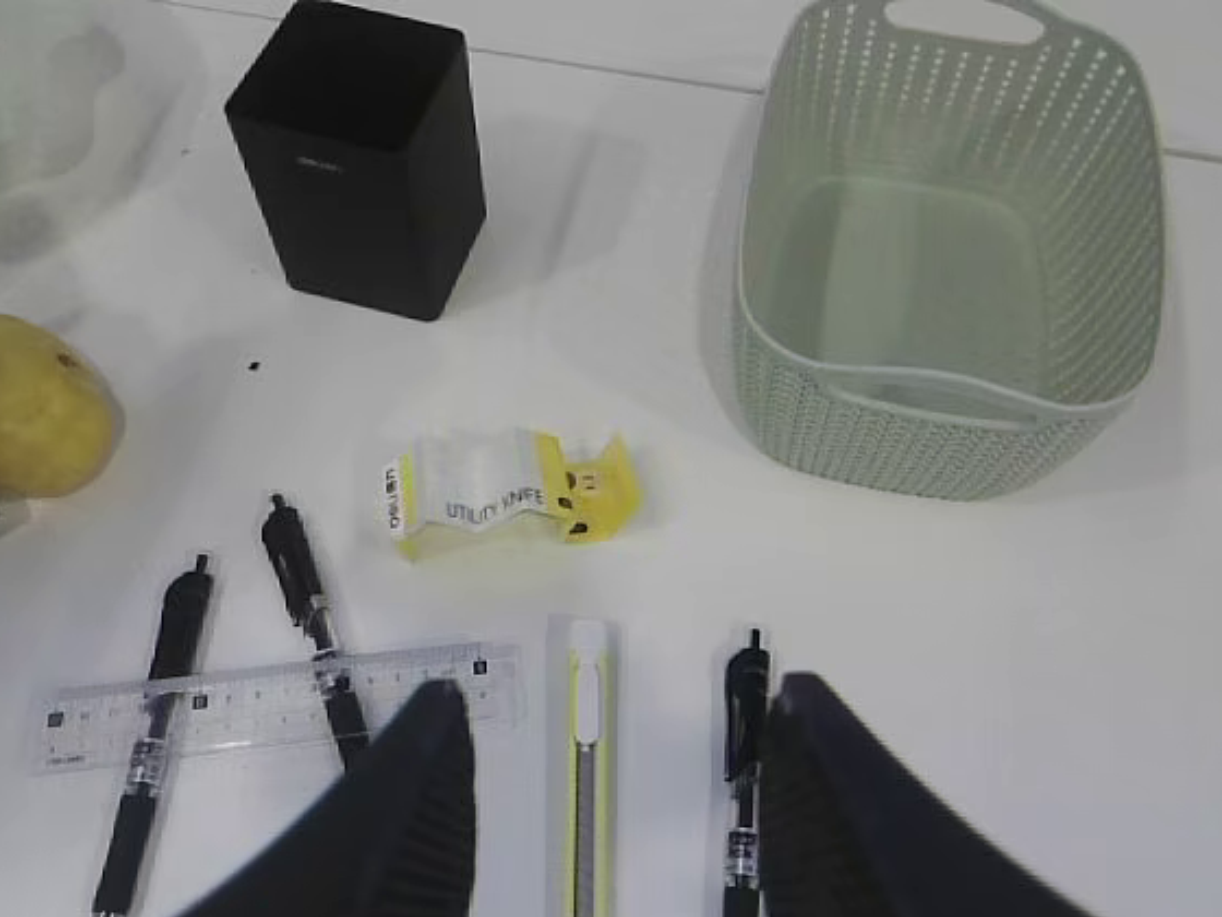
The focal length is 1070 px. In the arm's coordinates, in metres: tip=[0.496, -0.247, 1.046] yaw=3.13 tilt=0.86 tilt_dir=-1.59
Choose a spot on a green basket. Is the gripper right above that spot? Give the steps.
Green basket: pixel (950, 278)
Where the gripper would land: (592, 887)
Offset right in the image ≈ 0.170 m
Offset up in the image ≈ 0.268 m
Image right, in the arm's axes = (cos(yaw), sin(yaw)) = (cos(3.13), sin(3.13)) = (-1.000, 0.012)
Image up, in the arm's axes = (-sin(yaw), cos(yaw)) = (-0.012, -1.000)
Move = offset right · image right + offset up · image up = 0.170 · (-1.000, 0.012) + 0.268 · (-0.012, -1.000) = (-0.173, -0.266) m
Target = tip + move = (0.496, -0.247) + (-0.173, -0.266) = (0.323, -0.513) m
Length of the move = √((-0.173)² + (-0.266)²) = 0.317 m
Lined up (within 0.02 m)? 0.317 ≥ 0.02, so no
